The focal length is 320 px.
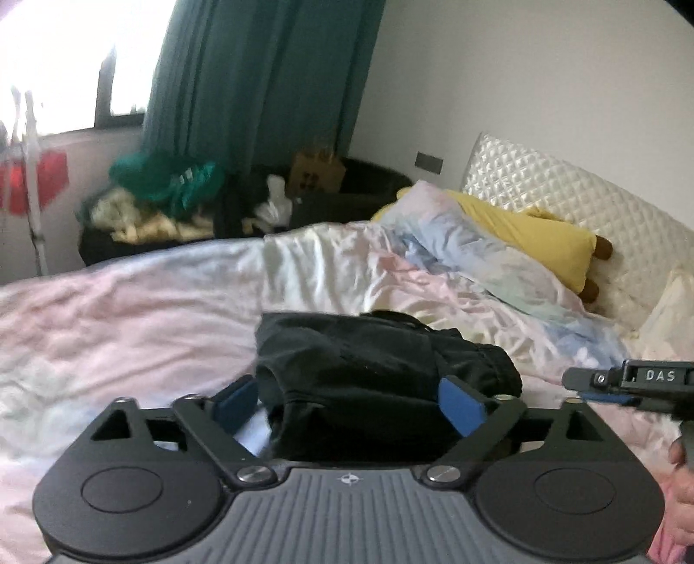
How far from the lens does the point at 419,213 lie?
1051 mm

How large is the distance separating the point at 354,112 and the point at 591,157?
5.487 ft

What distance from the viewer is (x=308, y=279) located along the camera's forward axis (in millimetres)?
740

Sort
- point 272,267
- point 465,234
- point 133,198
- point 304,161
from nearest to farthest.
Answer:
point 272,267, point 465,234, point 133,198, point 304,161

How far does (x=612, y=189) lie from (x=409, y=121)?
136.8cm

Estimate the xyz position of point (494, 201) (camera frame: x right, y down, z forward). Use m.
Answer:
(0.687, -0.504, 1.349)

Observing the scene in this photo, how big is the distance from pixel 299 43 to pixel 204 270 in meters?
1.837

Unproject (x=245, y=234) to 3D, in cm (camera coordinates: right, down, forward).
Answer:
(-43.7, -32.9, 135.0)

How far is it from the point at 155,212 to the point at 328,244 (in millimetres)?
976

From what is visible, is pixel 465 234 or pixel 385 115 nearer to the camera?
pixel 465 234

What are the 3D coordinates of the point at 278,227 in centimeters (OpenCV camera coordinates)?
(-31.0, -37.5, 144.0)

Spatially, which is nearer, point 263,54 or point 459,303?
point 459,303

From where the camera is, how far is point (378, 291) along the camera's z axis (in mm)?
779

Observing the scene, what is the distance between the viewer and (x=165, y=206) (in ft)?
4.295

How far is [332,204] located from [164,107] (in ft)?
3.562

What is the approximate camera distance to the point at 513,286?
2.736 feet

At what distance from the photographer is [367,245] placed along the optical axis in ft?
3.058

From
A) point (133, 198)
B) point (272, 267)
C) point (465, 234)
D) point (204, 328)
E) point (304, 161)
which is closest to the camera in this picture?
point (204, 328)

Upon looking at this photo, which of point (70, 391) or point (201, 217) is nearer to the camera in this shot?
point (70, 391)

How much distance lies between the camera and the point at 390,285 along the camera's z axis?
2.662ft

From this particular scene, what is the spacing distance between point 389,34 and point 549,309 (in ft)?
7.535

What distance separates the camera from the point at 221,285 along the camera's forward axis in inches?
24.87

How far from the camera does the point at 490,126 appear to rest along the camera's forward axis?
1.480 metres
